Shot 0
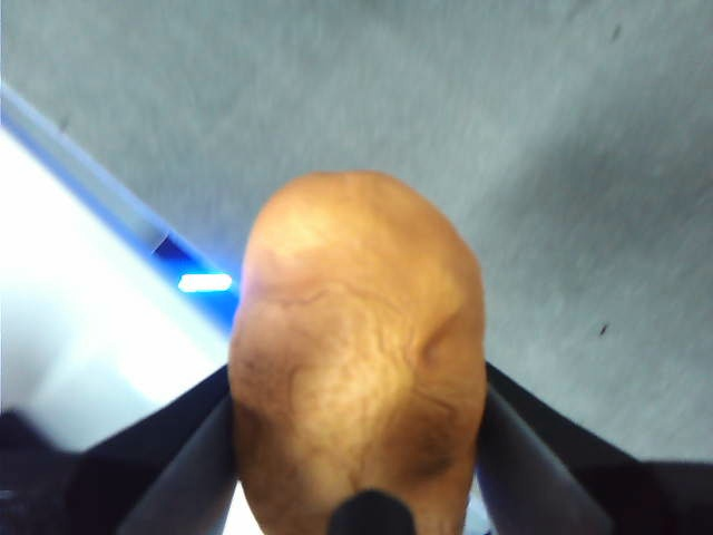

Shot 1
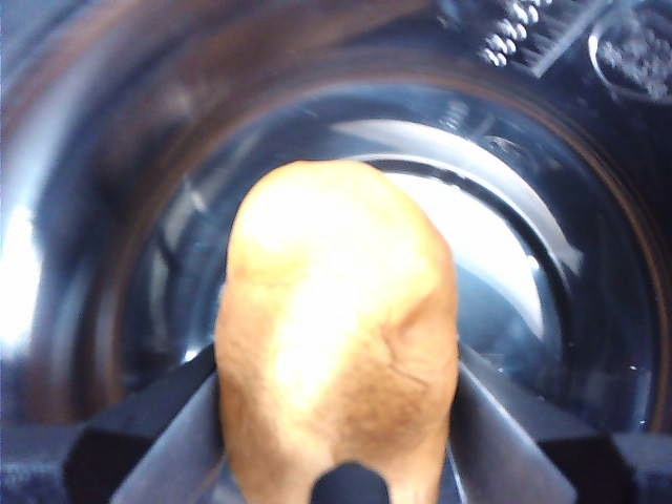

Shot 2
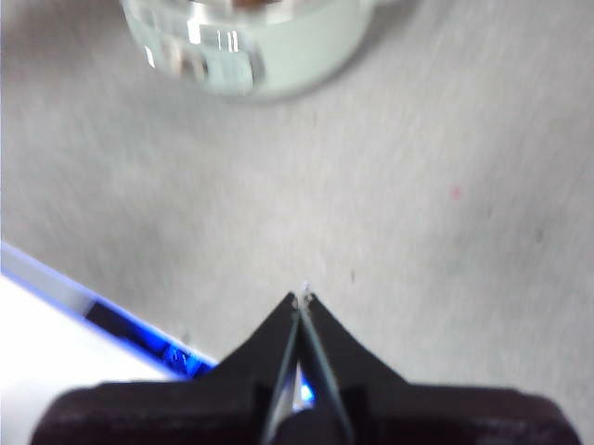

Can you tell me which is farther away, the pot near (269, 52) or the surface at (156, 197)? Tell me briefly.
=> The surface at (156, 197) is further away.
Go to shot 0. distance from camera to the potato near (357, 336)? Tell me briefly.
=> Estimated at 8.5 centimeters.
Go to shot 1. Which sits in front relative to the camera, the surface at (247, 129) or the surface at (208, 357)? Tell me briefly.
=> Should be the surface at (208, 357).
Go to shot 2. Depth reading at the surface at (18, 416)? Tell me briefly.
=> The depth is 36.3 centimeters.
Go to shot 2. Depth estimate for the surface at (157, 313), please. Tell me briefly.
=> 38.7 centimeters from the camera.
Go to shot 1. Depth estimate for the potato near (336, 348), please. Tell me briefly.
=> The potato near (336, 348) sits about 8.2 centimeters away.
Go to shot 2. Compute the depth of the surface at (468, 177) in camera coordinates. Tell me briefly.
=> The camera is 42.0 centimeters from the surface at (468, 177).
